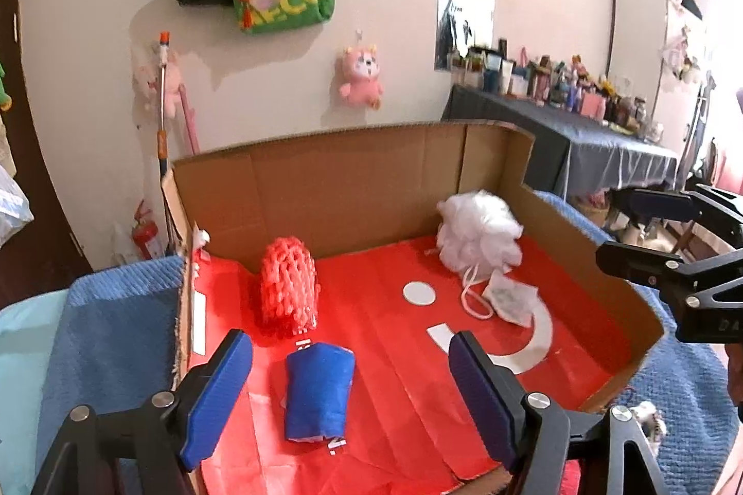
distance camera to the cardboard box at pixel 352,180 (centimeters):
28.9
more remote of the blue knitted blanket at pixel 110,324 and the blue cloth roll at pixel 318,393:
blue knitted blanket
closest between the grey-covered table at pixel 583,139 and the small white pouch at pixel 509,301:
small white pouch
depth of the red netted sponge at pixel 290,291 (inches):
9.6
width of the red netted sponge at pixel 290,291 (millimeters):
52
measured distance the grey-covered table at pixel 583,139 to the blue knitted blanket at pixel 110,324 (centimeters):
113.9
